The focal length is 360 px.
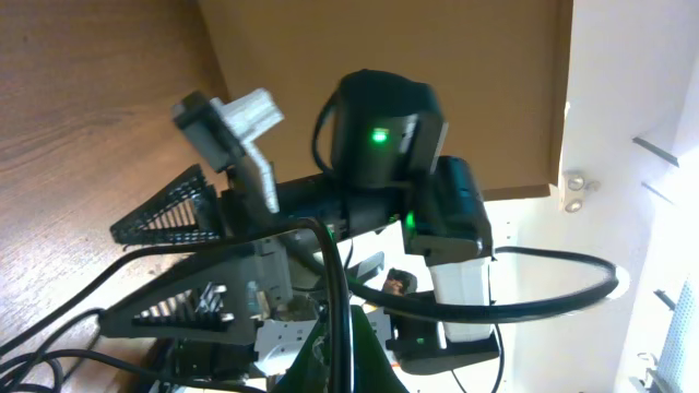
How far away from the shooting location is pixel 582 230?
8.573ft

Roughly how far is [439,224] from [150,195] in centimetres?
49.4

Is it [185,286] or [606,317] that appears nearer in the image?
[185,286]

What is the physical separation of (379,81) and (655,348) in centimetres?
350.4

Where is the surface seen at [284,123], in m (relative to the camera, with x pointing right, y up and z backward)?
(-0.169, 0.187, -0.909)

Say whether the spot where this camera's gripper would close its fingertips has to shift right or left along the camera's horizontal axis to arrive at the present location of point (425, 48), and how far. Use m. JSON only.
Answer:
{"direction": "right", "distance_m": 0.167}

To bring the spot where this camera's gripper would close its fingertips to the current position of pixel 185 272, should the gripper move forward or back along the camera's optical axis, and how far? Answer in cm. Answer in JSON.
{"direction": "forward", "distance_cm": 8.8}

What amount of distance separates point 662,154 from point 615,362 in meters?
1.938

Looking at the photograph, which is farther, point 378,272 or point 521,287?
point 521,287

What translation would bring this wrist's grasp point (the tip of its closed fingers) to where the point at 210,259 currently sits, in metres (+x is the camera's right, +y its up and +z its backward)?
(-0.072, 0.001, -0.090)

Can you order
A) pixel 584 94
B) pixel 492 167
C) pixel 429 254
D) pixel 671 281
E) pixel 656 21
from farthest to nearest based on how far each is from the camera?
pixel 671 281 → pixel 584 94 → pixel 656 21 → pixel 492 167 → pixel 429 254

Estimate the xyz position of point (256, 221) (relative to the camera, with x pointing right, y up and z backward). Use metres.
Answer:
(-0.057, -0.015, -0.216)

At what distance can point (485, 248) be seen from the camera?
0.890ft

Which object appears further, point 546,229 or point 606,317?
point 606,317

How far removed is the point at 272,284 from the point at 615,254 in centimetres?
319.9

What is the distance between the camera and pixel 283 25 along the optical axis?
0.798m

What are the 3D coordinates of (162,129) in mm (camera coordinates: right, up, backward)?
(-329, 119, -617)

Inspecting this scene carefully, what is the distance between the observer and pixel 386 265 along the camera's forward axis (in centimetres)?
277.6

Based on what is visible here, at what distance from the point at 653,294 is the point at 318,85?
3045 mm

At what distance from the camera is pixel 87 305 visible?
0.433 meters

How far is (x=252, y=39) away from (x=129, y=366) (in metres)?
0.693

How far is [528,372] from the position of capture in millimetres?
3266

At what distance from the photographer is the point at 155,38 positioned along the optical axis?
2.069 feet

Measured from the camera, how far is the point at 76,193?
0.437 m

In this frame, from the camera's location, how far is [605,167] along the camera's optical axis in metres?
2.376

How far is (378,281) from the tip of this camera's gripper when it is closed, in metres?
2.681

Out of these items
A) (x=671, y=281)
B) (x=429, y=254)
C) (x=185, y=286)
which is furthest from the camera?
(x=671, y=281)
